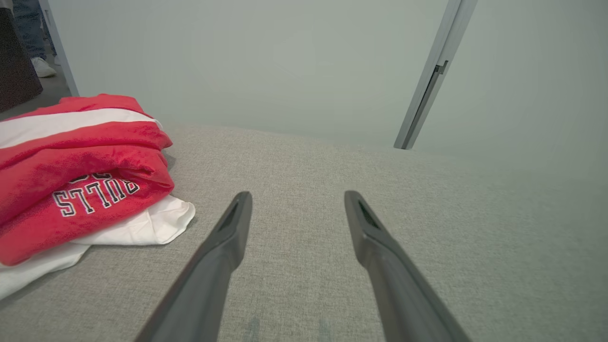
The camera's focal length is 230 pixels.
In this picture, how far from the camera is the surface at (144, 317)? 15.3 centimetres
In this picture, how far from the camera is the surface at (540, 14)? 51.1 centimetres
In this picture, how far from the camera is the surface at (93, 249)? 18.7 centimetres
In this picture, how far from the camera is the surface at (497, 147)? 71.8 centimetres
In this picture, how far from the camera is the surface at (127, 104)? 27.1 centimetres
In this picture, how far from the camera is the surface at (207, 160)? 31.2 centimetres
